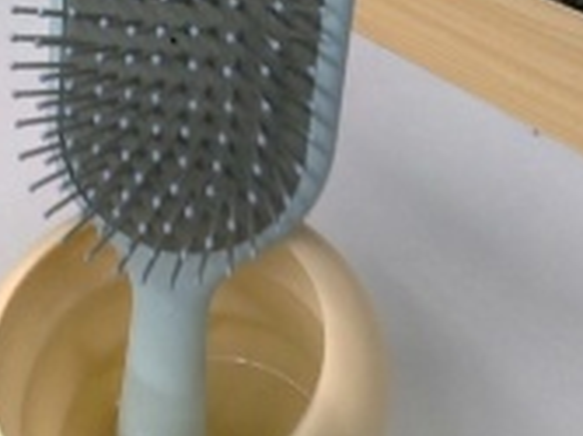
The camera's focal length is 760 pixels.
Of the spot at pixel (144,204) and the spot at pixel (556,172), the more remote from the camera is the spot at pixel (556,172).
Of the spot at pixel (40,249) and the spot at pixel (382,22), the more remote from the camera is the spot at pixel (382,22).
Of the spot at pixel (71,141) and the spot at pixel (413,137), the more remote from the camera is the spot at pixel (413,137).
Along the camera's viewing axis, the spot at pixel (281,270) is 197 millimetres out.
